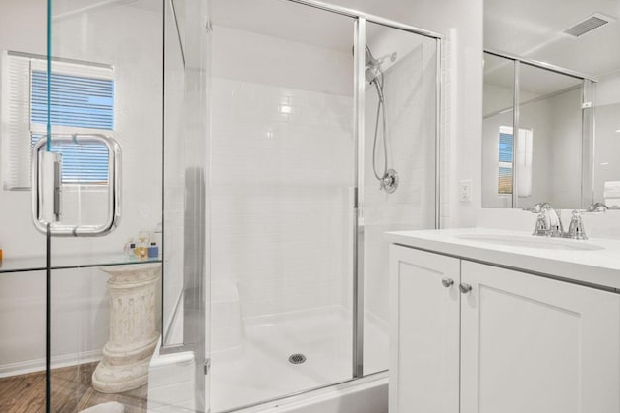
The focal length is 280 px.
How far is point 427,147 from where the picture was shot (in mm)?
1704

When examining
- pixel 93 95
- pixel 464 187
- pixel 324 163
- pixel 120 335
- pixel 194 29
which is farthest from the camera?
pixel 324 163

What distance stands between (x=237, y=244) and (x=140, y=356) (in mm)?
1429

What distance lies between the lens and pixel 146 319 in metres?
0.89

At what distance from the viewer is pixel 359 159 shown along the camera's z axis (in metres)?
1.45

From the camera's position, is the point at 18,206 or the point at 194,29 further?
the point at 18,206

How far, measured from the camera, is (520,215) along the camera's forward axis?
1.31m

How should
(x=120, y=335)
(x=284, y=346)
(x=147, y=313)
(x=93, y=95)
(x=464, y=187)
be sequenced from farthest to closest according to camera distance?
(x=284, y=346) > (x=464, y=187) > (x=147, y=313) > (x=120, y=335) > (x=93, y=95)

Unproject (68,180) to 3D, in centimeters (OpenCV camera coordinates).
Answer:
(-49, -5, 57)

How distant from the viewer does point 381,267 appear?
72.3 inches

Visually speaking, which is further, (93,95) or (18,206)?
(18,206)

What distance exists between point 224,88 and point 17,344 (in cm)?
212

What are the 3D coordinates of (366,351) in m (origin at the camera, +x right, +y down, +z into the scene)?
(0.30, 0.77, 1.51)

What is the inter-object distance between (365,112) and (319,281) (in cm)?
149

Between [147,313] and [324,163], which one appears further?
[324,163]

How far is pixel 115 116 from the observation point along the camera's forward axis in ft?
2.25

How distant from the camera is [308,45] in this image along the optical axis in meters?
2.40

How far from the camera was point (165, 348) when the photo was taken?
0.99 meters

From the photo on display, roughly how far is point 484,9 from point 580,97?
2.34ft

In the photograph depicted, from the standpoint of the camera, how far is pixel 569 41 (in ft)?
3.77

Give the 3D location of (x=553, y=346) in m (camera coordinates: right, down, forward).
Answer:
(0.53, 0.30, 0.62)

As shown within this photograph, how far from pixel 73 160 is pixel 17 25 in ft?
6.55

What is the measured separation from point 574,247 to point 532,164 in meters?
0.50
